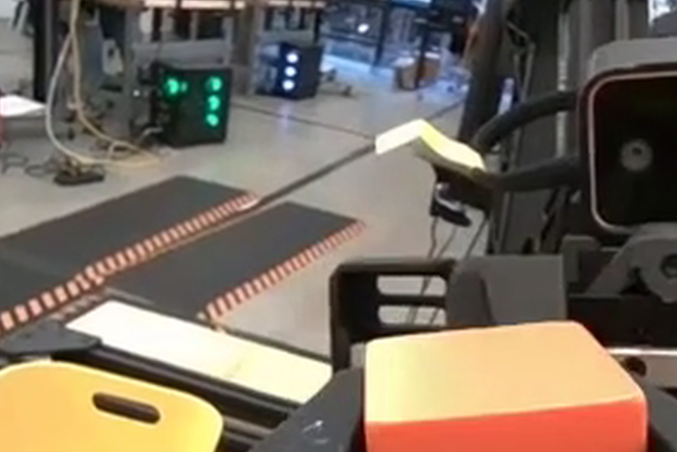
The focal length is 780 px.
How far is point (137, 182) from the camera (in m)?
3.815
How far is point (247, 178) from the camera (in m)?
4.244
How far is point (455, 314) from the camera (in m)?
0.185
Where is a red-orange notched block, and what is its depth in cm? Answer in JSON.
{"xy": [505, 407], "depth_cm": 8.1}
